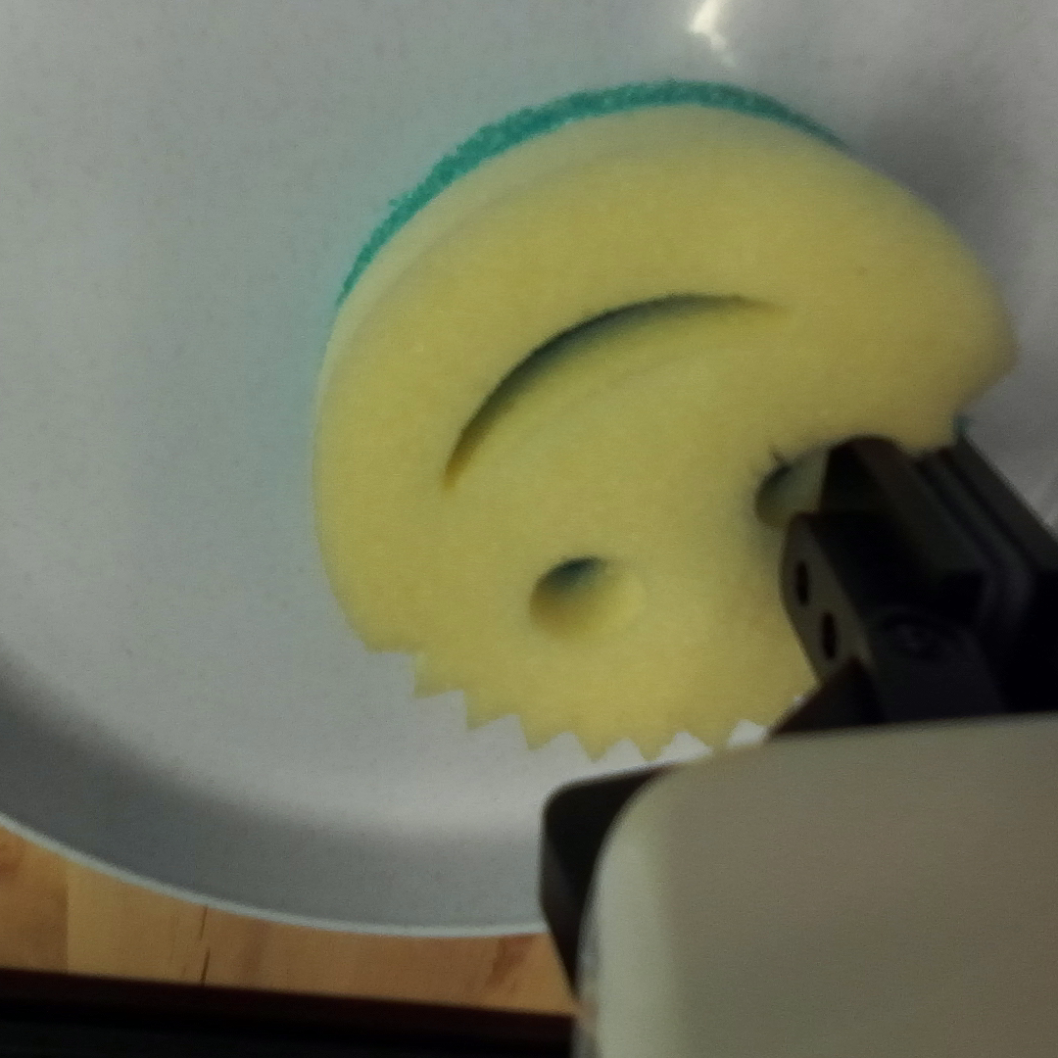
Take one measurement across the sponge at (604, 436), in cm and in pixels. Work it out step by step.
Actual size ≈ 9.6 cm
Endpoints: (448, 688), (802, 119)
Size in pixels = √((802 − 448)² + (688 − 119)²) = 670 px
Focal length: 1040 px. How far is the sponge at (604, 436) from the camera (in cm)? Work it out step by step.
Distance from the camera = focal length × actual size / size in pixels = 1040 × 9.6 / 670 = 14.9 cm
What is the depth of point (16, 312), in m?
0.167
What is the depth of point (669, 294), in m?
0.135
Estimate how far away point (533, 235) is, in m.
0.129
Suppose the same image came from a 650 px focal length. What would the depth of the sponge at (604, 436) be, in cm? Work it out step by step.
Distance from the camera = focal length × actual size / size in pixels = 650 × 9.6 / 670 = 9.3 cm
